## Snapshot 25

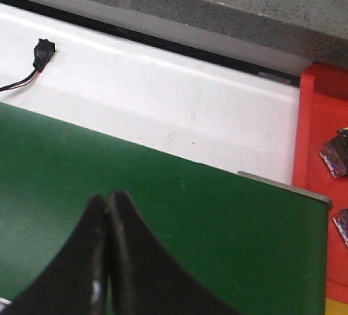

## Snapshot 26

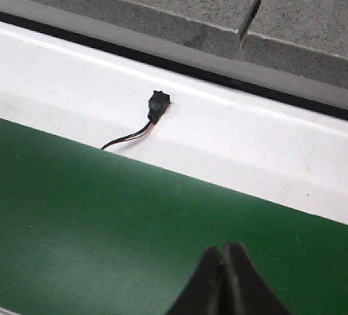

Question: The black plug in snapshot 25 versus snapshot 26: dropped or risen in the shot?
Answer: risen

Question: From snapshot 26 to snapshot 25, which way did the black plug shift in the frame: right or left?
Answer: left

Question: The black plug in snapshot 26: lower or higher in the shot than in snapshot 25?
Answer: lower

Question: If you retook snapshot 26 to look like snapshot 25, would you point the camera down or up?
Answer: down

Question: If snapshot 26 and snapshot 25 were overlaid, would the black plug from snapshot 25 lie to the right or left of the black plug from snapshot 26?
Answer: left

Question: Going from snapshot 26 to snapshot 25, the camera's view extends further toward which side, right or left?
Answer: right

